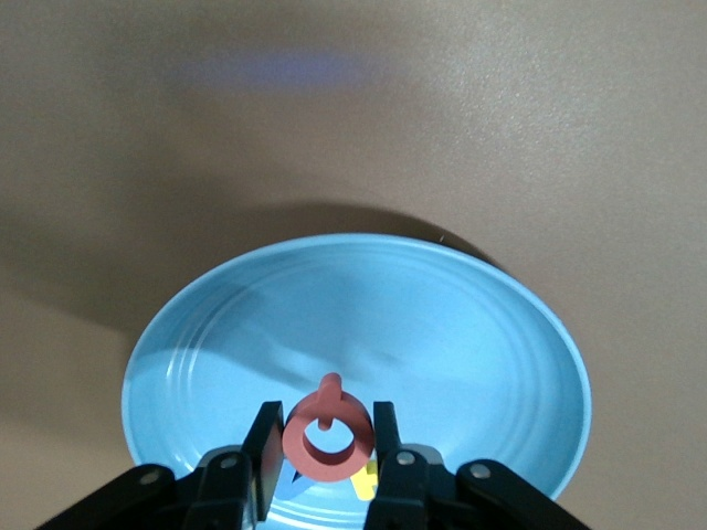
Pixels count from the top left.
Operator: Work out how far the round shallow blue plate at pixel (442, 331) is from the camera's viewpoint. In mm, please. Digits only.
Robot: 182
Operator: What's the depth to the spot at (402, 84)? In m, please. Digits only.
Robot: 0.144
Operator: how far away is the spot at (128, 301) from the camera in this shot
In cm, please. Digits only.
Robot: 18.1
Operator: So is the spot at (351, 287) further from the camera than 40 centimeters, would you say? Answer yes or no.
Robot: no
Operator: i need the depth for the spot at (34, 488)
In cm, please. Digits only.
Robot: 23.3
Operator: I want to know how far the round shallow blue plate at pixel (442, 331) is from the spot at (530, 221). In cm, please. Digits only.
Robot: 5.7
